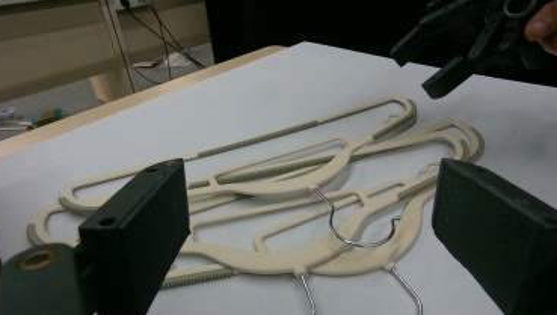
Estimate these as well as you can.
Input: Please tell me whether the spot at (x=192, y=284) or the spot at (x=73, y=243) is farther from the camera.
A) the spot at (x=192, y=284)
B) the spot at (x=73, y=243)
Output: B
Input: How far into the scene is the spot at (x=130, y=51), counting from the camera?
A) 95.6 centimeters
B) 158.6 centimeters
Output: B
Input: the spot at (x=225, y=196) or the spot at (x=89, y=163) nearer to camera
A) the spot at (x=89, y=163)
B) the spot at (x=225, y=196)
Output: B
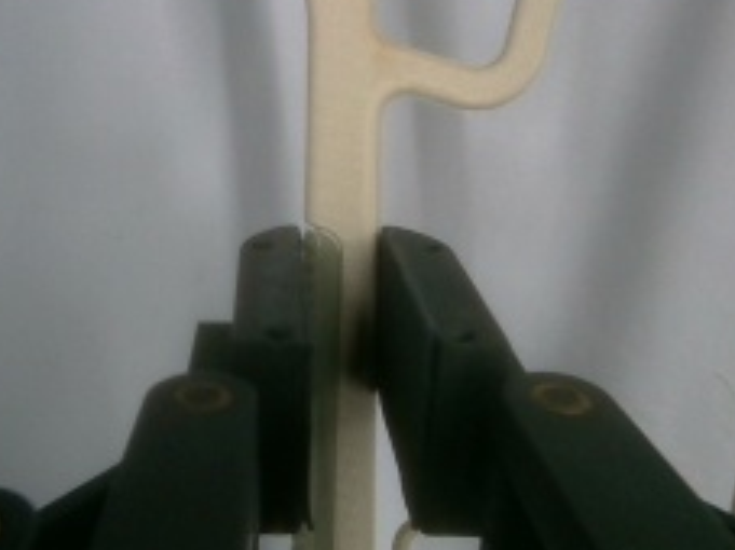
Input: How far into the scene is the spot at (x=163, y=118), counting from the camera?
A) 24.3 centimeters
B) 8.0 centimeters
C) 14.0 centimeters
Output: C
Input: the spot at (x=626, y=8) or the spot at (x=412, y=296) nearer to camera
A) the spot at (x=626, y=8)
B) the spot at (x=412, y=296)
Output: B
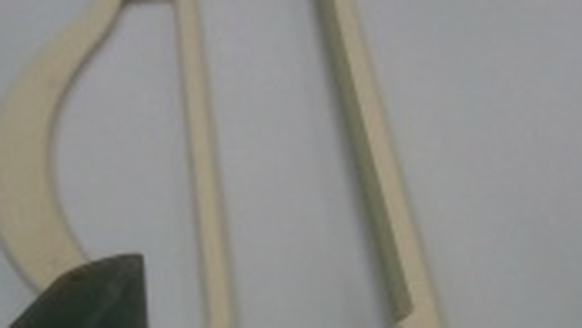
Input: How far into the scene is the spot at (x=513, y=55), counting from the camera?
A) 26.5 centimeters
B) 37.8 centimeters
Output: A
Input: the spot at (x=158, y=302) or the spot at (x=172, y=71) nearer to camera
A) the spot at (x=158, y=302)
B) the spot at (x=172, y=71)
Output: A
